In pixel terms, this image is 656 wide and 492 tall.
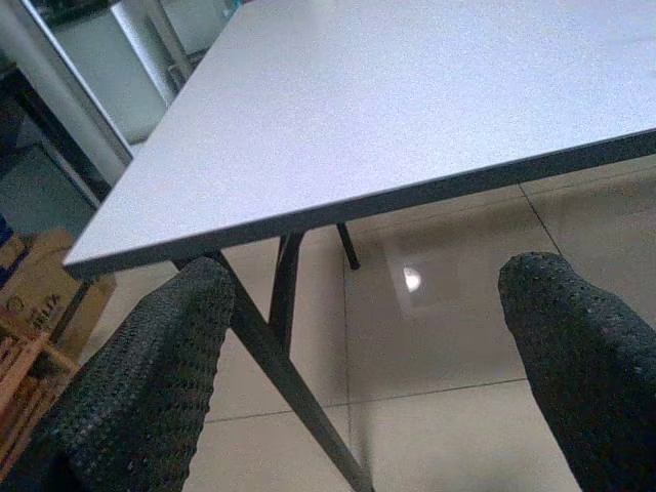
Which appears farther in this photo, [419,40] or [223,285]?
[419,40]

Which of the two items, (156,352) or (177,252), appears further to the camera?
(177,252)

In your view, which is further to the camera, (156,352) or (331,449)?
(331,449)

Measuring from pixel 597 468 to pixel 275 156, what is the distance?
27.8 cm

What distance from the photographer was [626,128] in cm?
21.8

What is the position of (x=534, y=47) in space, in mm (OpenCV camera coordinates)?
(156, -155, 314)

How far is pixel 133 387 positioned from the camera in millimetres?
59

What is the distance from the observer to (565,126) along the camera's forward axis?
0.767 ft

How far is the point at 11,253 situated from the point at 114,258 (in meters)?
1.141

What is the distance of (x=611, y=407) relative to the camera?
61 mm

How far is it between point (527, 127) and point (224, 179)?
0.672ft

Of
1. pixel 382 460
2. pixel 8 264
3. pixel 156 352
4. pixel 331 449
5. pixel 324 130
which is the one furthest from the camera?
pixel 8 264

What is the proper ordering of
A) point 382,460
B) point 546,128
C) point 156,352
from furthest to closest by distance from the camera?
point 382,460 → point 546,128 → point 156,352

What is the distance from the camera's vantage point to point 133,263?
0.277m

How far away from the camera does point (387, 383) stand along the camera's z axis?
92.6cm

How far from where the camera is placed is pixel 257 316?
0.408 m

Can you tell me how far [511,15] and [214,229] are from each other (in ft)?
1.078

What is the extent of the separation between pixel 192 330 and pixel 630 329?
0.073m

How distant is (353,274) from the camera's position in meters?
1.182

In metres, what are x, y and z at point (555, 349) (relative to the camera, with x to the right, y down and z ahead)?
(0.041, 0.018, 0.076)

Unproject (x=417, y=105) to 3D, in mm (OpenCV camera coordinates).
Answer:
(64, -106, 303)

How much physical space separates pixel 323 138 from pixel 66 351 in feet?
4.096

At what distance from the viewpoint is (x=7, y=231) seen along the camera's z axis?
1.144 m
